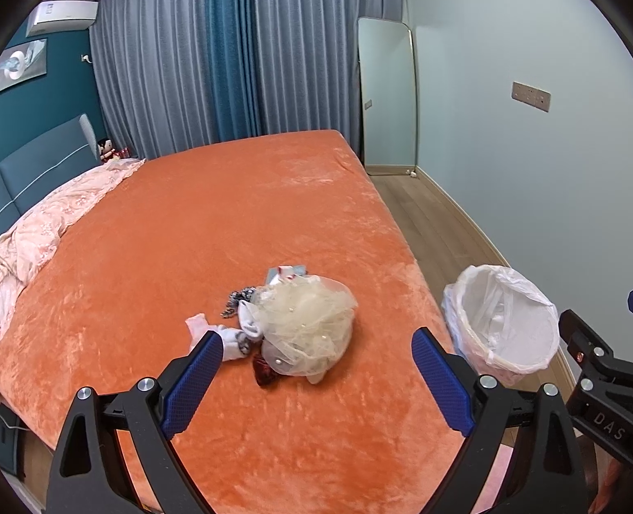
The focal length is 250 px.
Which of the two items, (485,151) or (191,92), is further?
(191,92)

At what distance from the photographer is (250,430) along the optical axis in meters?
0.27

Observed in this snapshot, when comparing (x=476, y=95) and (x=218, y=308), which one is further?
(x=476, y=95)

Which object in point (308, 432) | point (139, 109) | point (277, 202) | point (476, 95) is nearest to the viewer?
point (308, 432)

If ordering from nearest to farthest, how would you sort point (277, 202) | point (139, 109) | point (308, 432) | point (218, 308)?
point (308, 432) < point (218, 308) < point (277, 202) < point (139, 109)

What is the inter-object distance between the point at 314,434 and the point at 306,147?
46.76 inches

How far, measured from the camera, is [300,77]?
159.3 cm

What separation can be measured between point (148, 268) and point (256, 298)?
15.05 inches

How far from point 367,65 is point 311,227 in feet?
5.96

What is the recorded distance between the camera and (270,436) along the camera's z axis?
26.6cm

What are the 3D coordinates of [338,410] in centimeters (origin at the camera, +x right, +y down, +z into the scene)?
(3.0, 20.6, 29.2)

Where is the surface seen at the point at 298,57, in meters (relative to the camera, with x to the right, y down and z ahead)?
(-0.137, -1.532, 1.486)

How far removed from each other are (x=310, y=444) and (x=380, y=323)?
0.735 feet

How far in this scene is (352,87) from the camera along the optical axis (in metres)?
1.68

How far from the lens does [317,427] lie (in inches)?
10.82

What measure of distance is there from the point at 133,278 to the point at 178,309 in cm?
21.0

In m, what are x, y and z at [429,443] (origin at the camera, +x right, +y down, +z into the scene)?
(0.149, 0.245, 0.237)

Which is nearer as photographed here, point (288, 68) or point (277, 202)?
point (277, 202)

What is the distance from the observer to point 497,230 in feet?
3.71

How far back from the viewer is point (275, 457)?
0.24 metres

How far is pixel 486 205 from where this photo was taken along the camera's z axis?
1.20 m

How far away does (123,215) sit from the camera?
82.0cm

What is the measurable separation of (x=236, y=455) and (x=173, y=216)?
2.439 feet
